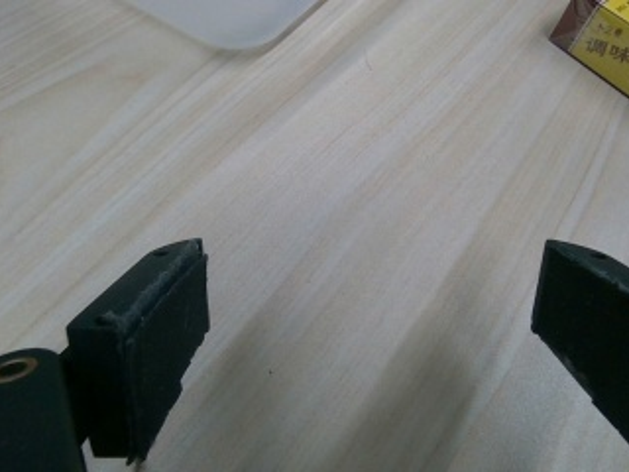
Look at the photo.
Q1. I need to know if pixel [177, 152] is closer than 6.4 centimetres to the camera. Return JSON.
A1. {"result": false}

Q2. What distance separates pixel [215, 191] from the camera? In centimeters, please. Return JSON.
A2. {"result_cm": 14.3}

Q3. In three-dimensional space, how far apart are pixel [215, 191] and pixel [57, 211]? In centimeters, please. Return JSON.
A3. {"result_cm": 4.9}

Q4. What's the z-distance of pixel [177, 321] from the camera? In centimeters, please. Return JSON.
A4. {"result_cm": 7.9}

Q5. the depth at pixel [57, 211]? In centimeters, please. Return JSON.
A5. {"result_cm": 13.8}

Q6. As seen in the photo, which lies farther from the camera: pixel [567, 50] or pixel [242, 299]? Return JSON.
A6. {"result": "pixel [567, 50]"}

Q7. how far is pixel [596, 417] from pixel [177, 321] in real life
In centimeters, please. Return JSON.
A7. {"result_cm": 11.2}

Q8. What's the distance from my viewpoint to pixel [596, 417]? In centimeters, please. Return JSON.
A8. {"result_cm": 11.2}

